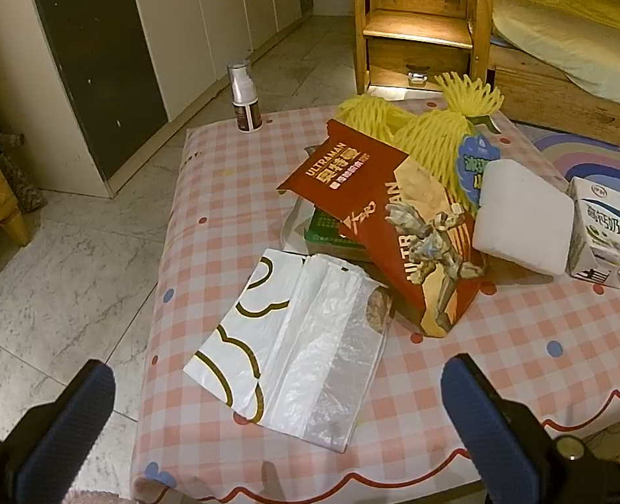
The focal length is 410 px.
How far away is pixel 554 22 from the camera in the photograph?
1179 mm

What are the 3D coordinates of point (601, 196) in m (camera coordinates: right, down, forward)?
(0.296, -0.055, 0.330)

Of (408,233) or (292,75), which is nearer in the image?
(408,233)

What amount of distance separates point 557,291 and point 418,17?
152.3cm

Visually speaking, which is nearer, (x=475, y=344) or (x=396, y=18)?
(x=475, y=344)

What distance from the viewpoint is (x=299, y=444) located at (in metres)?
0.24

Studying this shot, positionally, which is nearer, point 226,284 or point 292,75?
point 226,284

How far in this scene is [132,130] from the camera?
1178 millimetres

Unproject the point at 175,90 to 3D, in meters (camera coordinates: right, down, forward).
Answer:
(-0.483, -0.591, 1.343)

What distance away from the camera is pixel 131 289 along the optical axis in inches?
35.49

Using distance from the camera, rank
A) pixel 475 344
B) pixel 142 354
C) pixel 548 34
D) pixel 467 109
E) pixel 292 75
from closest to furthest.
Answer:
pixel 475 344, pixel 467 109, pixel 142 354, pixel 548 34, pixel 292 75

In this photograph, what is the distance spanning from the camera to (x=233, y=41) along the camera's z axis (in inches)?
64.97

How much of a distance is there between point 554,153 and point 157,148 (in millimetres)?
1382

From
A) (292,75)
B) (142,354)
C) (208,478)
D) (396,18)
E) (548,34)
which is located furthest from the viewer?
(292,75)

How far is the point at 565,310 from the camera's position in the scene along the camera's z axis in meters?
0.29

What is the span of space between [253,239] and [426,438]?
0.23 metres

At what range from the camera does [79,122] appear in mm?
959

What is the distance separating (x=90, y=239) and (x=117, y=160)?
274mm

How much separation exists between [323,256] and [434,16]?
1606 millimetres

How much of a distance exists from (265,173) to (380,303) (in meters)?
0.23

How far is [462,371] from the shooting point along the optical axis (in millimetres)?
99

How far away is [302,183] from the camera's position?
11.95 inches

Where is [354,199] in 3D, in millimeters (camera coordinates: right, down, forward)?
(32, -37, 284)
